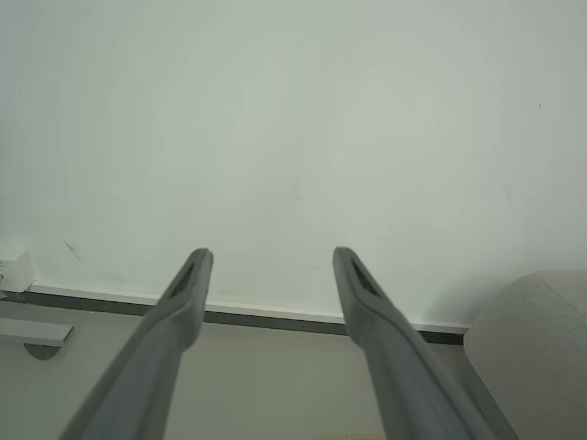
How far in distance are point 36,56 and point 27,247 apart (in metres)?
0.404

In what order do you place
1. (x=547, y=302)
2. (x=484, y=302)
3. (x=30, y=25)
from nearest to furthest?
(x=30, y=25) < (x=547, y=302) < (x=484, y=302)

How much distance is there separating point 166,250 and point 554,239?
877mm

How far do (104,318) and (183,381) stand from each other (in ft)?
0.870

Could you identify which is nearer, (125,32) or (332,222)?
(125,32)

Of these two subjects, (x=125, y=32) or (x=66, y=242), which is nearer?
(x=125, y=32)

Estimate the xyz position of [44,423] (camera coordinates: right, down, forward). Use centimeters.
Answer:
(-43.5, 35.7, 44.8)

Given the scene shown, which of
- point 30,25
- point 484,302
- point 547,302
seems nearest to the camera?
point 30,25

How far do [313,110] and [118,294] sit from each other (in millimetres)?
599

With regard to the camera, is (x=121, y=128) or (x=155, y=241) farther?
(x=155, y=241)

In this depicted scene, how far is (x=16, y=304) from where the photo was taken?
25.06 inches

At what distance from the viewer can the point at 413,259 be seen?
2.298ft

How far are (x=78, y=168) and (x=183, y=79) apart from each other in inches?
10.69

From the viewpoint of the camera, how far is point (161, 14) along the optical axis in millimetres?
453

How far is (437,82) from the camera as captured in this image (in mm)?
538

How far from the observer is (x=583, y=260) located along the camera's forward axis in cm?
74.1

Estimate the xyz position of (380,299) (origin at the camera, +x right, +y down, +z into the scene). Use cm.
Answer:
(2.3, 2.2, 8.3)

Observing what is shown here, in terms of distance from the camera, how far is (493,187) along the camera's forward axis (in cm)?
63.7

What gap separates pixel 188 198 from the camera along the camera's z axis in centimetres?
58.7

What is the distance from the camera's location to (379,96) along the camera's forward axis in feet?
1.768

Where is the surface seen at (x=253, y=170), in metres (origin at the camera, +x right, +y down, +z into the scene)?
(-0.078, -0.095, 0.574)

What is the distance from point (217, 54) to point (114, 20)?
0.170 m

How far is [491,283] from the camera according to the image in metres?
0.754
